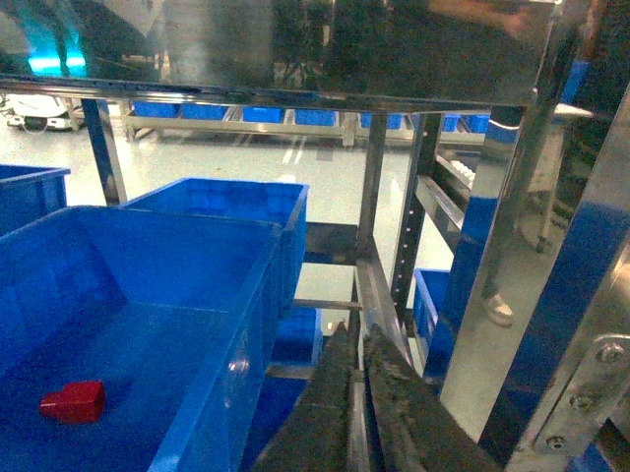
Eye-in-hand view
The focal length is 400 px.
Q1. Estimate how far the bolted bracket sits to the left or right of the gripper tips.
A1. Right 17.4 centimetres.

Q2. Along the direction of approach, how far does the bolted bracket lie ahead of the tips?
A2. 11.1 centimetres.

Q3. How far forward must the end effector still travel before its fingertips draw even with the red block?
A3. 20.1 centimetres.

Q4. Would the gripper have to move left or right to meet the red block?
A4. Left.

